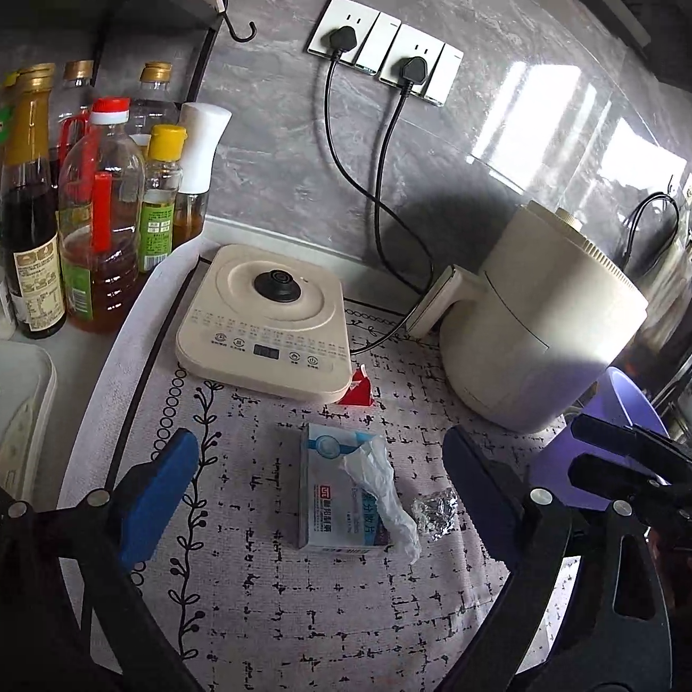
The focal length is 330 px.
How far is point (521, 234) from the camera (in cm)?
31.8
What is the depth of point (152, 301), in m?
0.304
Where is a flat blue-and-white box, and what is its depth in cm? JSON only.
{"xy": [326, 508], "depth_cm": 21.5}
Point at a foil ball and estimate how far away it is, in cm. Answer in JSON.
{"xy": [434, 511], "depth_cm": 22.7}
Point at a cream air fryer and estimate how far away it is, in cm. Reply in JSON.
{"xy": [539, 329], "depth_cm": 29.2}
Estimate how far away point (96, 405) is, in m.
0.197
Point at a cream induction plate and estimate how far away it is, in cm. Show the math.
Position in the image: (269, 329)
Edge pixels: (191, 303), (349, 343)
Span in the image = √((349 − 191)² + (343 − 303)²) = 163 px
Actual span ≈ 17.2 cm
Distance = focal length × actual span ÷ span in the image = 330 × 17.2 ÷ 163 = 34.8 cm
